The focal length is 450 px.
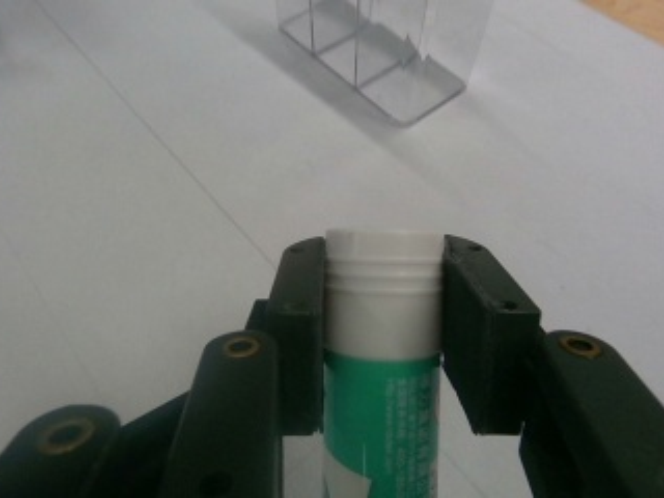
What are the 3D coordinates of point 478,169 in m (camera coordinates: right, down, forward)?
(0.081, -0.044, 0.248)

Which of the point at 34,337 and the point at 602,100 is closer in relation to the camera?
the point at 34,337

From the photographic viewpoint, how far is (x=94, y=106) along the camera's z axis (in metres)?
0.272

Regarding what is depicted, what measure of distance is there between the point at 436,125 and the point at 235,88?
125 mm

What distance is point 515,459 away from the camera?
0.577 feet

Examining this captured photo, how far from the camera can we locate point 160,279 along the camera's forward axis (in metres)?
0.215

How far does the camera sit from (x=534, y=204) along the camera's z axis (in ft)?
0.772

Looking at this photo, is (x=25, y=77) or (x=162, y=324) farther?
(x=25, y=77)

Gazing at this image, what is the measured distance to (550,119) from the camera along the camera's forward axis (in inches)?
10.49

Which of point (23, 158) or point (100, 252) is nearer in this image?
point (100, 252)

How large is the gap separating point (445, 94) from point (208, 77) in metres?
0.147

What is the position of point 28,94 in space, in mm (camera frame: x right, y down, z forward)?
(-186, -95, 278)

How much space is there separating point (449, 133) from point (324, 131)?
0.072 metres

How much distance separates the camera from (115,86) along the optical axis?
0.281 m

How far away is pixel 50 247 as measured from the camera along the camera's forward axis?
224mm

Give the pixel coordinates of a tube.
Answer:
(380,343)

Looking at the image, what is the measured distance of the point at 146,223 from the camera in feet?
0.757

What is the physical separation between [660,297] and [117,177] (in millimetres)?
281
